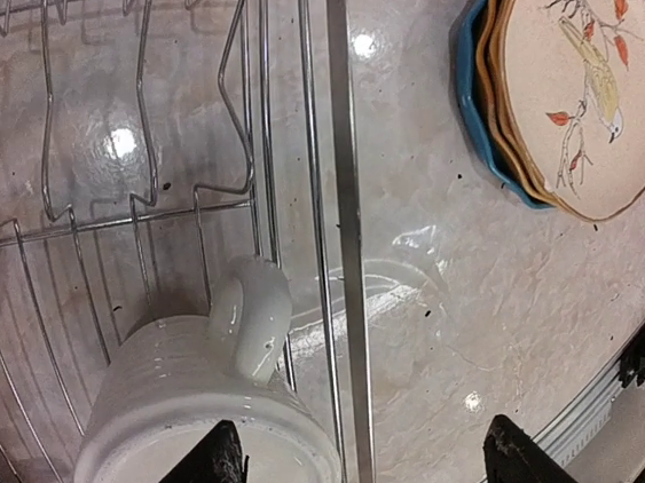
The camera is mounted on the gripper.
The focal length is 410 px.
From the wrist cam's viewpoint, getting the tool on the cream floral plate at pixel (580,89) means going up.
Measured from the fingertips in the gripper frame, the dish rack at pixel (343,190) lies 0.9 cm to the left, 0.9 cm up and 16.2 cm forward.
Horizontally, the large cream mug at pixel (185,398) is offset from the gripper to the left.
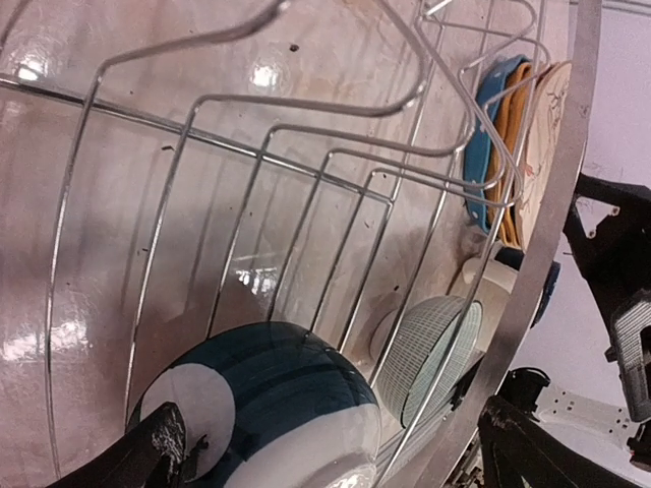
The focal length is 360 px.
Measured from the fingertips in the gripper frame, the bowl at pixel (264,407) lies 2.0 cm to the left, 0.0 cm up and 0.5 cm forward.
